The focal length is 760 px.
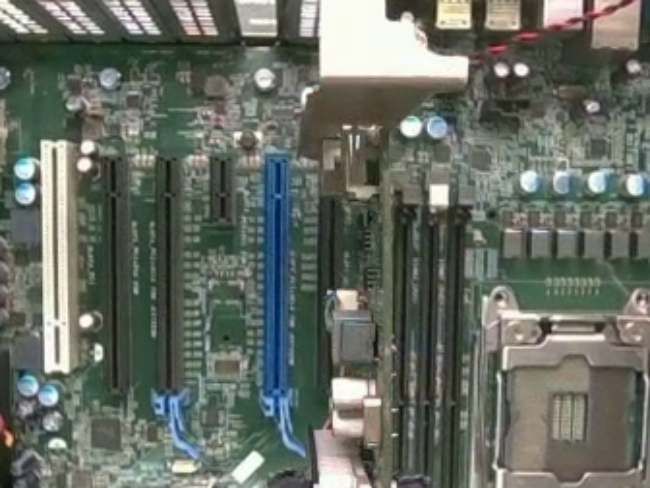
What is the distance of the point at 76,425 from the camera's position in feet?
0.954

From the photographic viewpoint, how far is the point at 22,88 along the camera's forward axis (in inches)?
11.26

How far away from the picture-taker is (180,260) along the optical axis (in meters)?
0.289

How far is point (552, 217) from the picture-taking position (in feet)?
0.975

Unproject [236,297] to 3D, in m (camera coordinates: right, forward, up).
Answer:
(-0.034, 0.293, -0.021)

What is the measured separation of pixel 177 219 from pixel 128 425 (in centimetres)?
8.2

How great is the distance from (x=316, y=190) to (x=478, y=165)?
0.063m

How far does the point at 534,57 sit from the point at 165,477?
8.48 inches

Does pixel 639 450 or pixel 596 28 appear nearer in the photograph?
pixel 596 28

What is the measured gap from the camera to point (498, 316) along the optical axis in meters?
0.297

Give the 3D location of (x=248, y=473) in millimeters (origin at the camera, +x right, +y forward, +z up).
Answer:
(-30, 295, -90)

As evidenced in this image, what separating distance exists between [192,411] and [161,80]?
127 millimetres

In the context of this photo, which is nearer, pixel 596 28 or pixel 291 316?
pixel 596 28

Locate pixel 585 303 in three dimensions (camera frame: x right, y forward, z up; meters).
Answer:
(0.101, 0.299, -0.023)

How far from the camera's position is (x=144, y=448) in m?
0.292

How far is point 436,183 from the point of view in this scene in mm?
289

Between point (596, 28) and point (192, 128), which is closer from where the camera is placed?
point (596, 28)

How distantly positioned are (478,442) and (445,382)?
0.028 metres

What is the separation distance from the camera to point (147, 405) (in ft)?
0.958

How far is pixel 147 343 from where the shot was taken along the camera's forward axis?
0.291 m

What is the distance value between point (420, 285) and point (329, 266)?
0.036 m
